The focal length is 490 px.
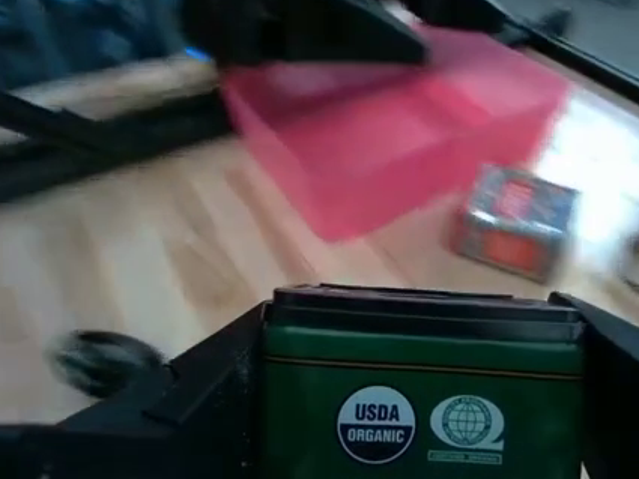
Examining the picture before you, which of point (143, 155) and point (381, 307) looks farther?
point (143, 155)

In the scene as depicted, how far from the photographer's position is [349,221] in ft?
1.190

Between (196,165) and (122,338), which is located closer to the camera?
(122,338)

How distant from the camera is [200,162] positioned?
45.8 cm

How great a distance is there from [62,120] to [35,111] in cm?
1.9

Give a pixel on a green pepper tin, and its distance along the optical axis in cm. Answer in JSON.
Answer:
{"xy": [423, 410], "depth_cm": 8.0}

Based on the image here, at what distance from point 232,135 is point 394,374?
431 millimetres

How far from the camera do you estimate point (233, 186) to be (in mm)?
431

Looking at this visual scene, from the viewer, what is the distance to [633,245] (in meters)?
0.323

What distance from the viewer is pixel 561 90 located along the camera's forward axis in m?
0.400

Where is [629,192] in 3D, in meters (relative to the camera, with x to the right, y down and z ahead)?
(0.267, -0.041, 0.395)

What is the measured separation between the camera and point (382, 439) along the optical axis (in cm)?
8.1

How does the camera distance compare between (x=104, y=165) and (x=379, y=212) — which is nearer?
(x=379, y=212)

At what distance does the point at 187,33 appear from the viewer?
414 mm

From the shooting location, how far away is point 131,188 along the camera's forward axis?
0.437m

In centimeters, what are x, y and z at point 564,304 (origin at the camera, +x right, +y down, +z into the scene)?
(5.4, 1.4, 10.2)

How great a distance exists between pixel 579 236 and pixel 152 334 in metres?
0.318

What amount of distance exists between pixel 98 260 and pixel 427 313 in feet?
1.139
